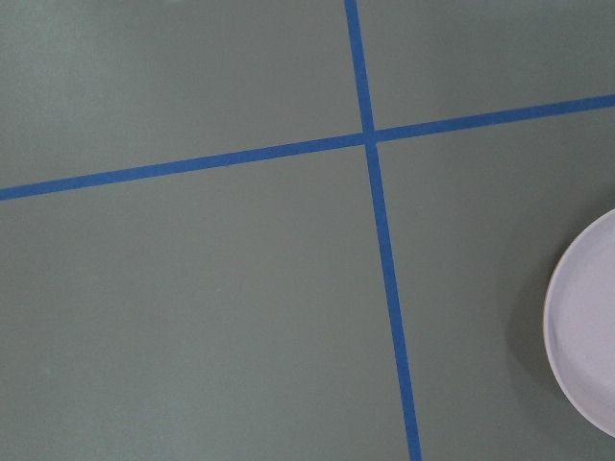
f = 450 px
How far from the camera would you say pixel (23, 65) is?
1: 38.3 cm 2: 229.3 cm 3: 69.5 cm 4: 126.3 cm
1
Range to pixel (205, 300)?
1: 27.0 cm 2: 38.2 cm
2
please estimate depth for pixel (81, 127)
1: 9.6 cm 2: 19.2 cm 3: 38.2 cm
3
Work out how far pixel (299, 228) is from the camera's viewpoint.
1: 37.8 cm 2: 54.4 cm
1
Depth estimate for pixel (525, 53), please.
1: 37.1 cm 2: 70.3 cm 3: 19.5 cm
1
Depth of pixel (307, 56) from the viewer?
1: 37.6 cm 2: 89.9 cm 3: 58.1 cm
1
